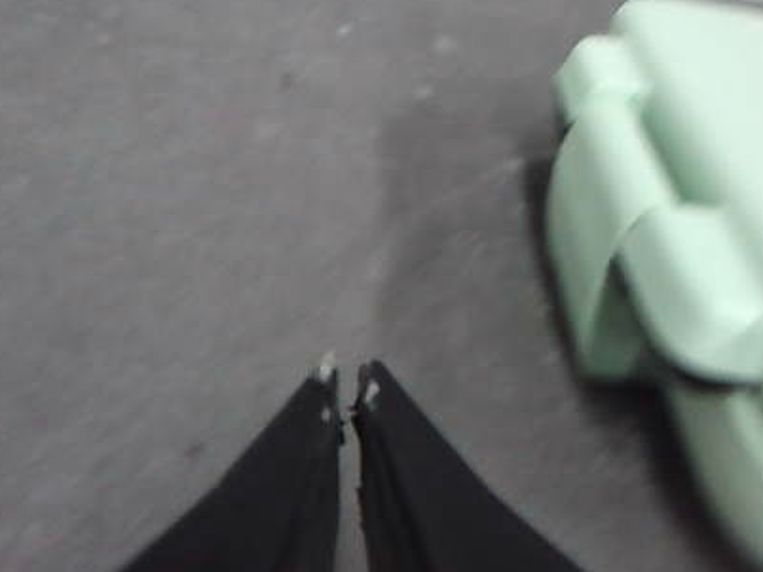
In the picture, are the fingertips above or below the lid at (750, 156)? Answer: Below.
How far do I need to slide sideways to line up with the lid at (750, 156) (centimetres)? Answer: Right 12.5 centimetres.
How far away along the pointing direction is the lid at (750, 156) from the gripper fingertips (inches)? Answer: 6.1 inches.
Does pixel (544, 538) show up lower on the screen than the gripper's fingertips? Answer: Yes.
